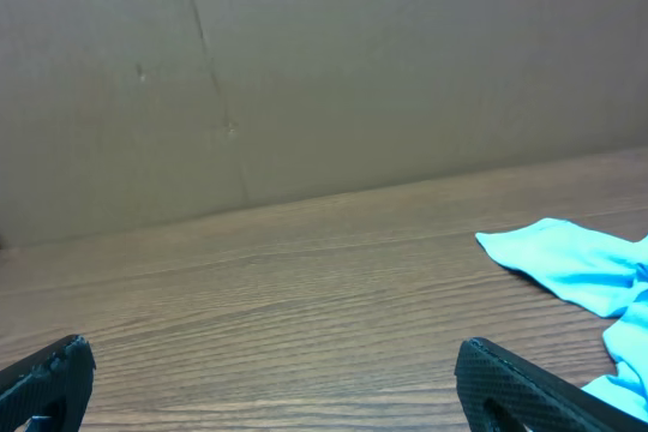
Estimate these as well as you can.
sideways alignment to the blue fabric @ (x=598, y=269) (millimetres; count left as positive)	-280
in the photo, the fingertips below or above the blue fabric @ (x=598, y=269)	below
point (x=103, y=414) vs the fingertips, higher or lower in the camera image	lower
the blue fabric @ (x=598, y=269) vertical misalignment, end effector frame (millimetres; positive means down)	111
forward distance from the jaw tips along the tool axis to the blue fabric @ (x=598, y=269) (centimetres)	22
